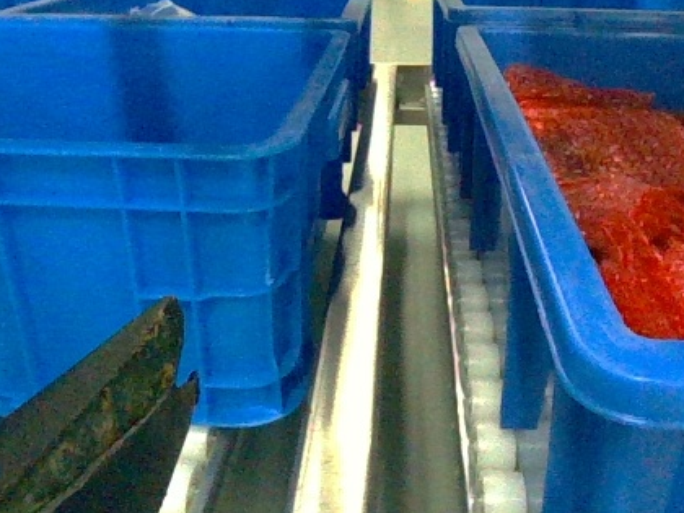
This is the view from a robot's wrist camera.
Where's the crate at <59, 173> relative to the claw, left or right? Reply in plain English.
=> Left, I think.
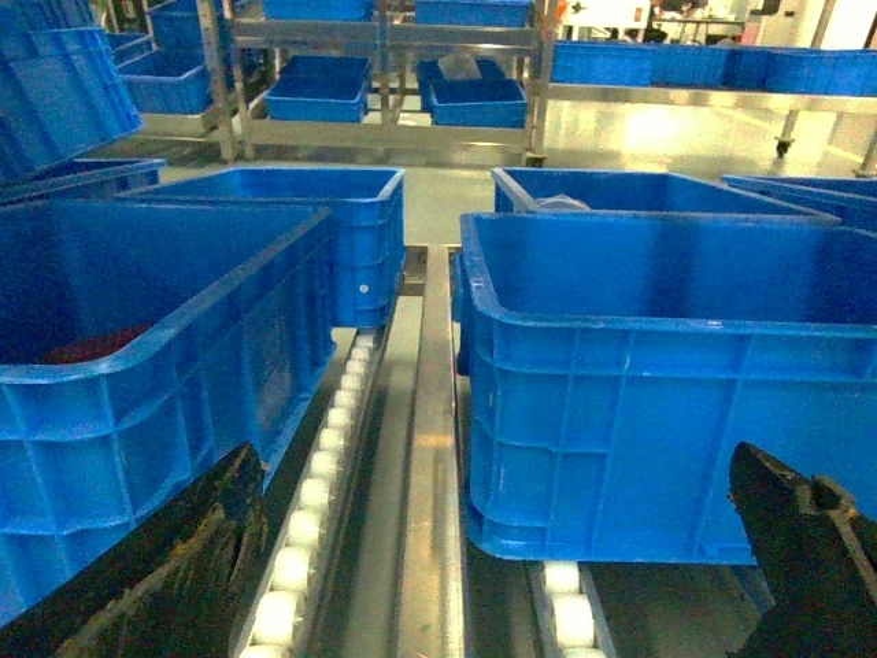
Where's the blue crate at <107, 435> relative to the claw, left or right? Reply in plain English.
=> Left, I think.
